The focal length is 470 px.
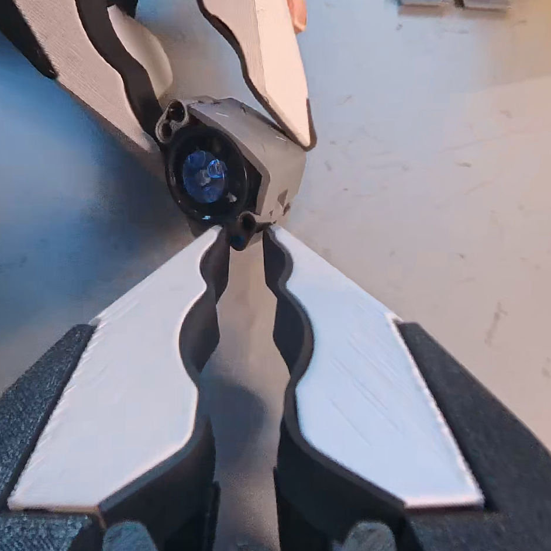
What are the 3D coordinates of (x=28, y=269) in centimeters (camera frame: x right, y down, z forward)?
(-9.5, -0.3, 17.5)

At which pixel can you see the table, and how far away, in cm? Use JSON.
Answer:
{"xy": [542, 261], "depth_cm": 19.0}

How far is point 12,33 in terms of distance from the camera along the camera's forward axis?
15.1 centimetres

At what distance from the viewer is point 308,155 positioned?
205 millimetres

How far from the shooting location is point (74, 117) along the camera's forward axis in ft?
0.68

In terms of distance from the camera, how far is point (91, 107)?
15.6cm

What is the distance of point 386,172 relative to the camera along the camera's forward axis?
20.3 centimetres

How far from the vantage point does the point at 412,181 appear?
20.2 centimetres

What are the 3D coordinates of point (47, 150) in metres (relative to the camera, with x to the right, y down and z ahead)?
(-0.099, -0.054, 0.198)

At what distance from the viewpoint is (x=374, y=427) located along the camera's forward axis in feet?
0.24

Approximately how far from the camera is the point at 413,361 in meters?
0.09
